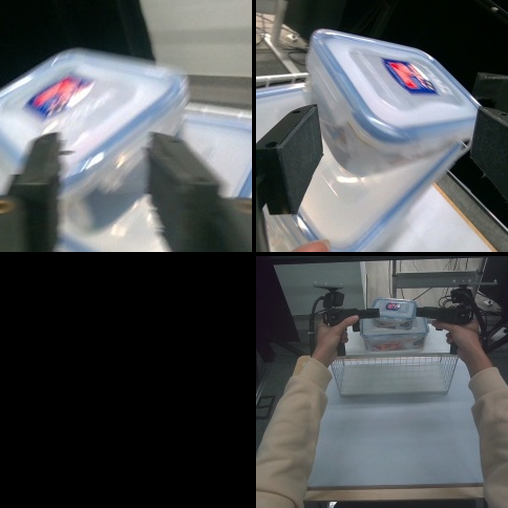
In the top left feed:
The range from the camera to the spot at pixel [179, 31] is 191 cm.
The blue-rimmed lid @ [92, 107] sits 17 cm from the camera.
The range from the camera to the spot at pixel [129, 227] is 15 cm.
In this image, the depth of the spot at pixel [111, 132] is roughly 15 cm.
The actual distance between the spot at pixel [208, 93] and the spot at pixel [88, 234] is close to 184 cm.
Taking depth into account, the blue-rimmed lid @ [92, 107] and the spot at pixel [179, 31] are 186 cm apart.
The spot at pixel [211, 162] has a depth from the camera of 18 cm.
The vector from the spot at pixel [129, 227] to the spot at pixel [93, 220] has a length of 2 cm.
